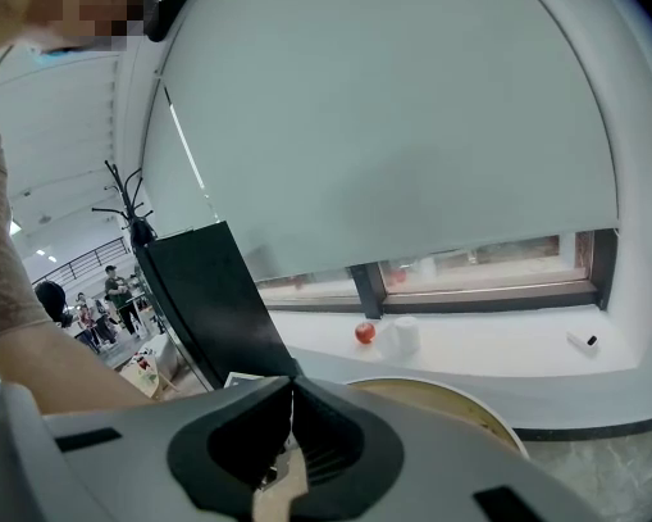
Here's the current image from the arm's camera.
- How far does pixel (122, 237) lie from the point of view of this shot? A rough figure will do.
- 392 cm
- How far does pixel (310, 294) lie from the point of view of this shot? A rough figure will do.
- 130 cm
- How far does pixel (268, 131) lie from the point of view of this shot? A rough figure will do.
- 71 cm
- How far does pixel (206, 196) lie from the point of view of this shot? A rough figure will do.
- 113 cm
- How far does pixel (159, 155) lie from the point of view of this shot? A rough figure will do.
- 135 cm
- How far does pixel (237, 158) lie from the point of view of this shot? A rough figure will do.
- 86 cm
